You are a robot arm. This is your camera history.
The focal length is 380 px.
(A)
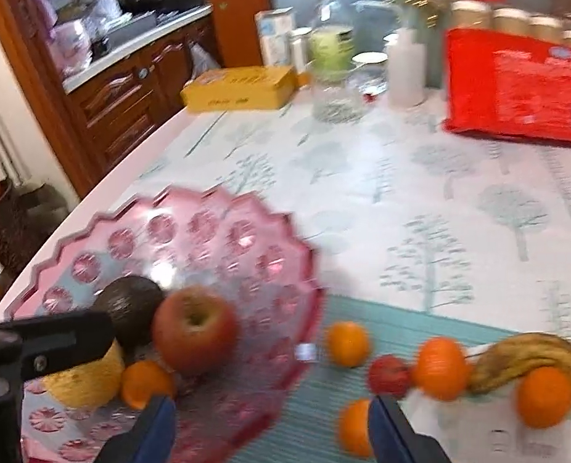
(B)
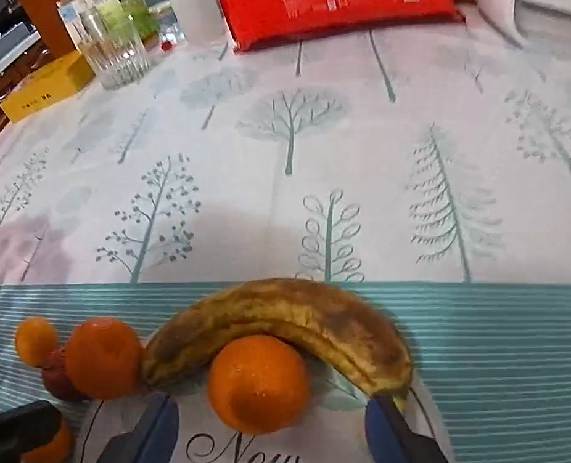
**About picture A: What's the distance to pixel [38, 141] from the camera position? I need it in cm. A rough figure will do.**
114 cm.

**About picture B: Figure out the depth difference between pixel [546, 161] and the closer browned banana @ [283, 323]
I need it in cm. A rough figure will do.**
7 cm.

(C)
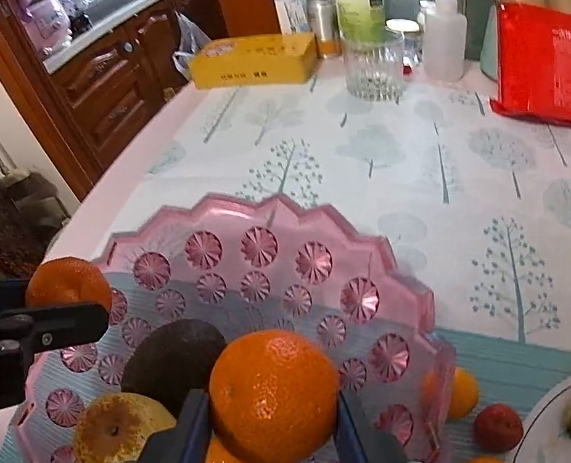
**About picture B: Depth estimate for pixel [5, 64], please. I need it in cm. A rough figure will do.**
115 cm.

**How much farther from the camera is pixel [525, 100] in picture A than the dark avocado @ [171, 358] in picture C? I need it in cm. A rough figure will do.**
23 cm.

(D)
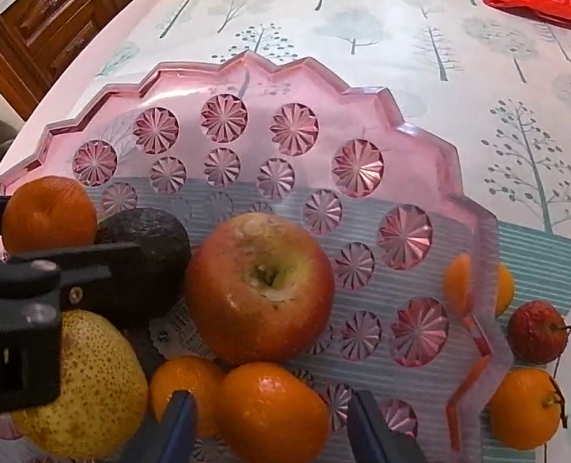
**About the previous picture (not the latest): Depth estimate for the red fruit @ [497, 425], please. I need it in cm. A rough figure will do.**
18 cm.

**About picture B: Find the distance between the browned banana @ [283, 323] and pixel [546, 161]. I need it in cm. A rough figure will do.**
24 cm.

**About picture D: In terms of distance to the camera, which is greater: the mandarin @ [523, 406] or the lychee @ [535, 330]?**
The lychee.

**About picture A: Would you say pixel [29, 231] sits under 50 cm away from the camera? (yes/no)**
No.

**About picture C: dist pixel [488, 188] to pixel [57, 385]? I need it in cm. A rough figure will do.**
42 cm.

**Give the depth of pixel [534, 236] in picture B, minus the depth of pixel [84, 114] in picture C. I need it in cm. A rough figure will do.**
-99 cm.

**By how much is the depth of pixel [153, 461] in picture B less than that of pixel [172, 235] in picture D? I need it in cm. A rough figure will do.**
10 cm.

